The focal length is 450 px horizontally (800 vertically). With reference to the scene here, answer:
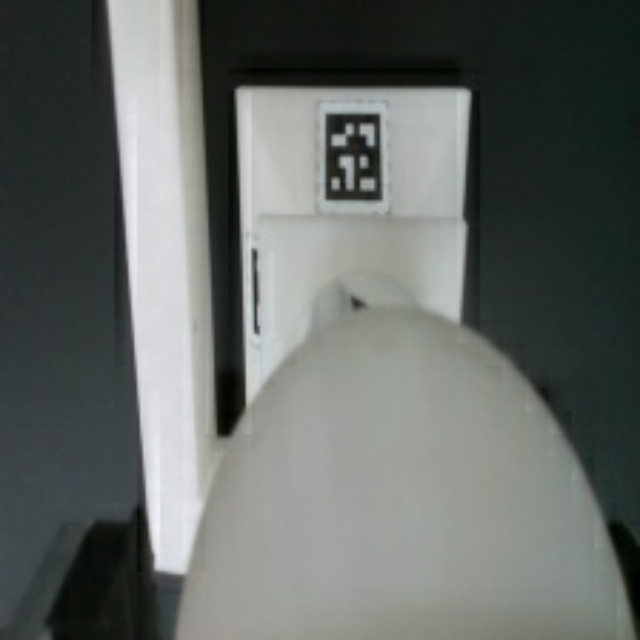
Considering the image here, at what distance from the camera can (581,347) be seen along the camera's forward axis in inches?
7.38

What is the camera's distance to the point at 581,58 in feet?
0.547

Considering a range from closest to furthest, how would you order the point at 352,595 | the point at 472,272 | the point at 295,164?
the point at 352,595 → the point at 295,164 → the point at 472,272

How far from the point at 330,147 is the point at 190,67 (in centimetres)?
5.0

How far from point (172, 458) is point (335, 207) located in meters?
0.080

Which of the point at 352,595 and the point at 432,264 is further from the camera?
the point at 432,264

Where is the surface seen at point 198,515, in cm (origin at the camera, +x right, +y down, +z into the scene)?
(-4.8, 4.3, 17.2)

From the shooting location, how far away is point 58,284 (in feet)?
0.607

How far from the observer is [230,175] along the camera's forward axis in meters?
0.176

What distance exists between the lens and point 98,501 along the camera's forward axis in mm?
203

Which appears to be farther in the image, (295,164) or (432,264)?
(295,164)

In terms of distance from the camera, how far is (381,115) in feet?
0.529

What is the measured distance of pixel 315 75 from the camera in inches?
6.65

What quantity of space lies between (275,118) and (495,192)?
0.283 feet

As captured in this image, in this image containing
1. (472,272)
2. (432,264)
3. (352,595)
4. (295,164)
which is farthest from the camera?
(472,272)

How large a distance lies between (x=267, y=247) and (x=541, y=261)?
11.9 centimetres

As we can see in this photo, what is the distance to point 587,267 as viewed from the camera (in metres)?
0.181

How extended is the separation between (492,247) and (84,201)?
162 mm

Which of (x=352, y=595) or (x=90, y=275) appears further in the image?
(x=90, y=275)

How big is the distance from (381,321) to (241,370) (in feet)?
0.448

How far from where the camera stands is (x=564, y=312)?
0.185 meters

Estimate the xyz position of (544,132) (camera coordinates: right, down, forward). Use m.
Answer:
(0.083, -0.039, 0.172)

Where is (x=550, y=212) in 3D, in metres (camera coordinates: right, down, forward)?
(0.088, -0.022, 0.177)
